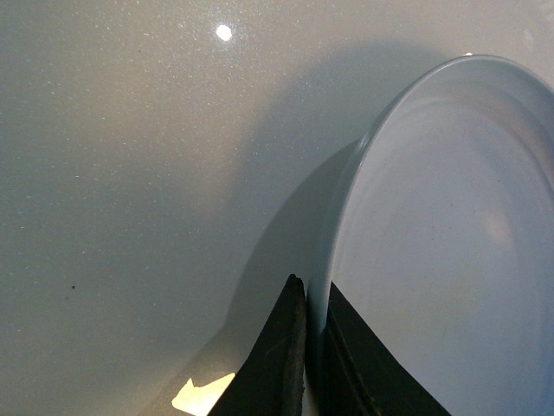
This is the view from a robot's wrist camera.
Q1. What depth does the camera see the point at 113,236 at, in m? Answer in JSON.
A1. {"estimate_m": 0.098}

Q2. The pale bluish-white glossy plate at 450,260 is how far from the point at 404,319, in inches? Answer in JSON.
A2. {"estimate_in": 1.4}

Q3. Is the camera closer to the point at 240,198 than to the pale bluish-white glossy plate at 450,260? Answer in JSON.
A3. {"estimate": true}

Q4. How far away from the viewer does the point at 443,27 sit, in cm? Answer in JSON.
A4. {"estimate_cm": 17.5}

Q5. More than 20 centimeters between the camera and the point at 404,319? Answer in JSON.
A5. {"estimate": false}

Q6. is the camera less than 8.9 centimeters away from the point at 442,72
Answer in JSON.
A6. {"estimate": false}

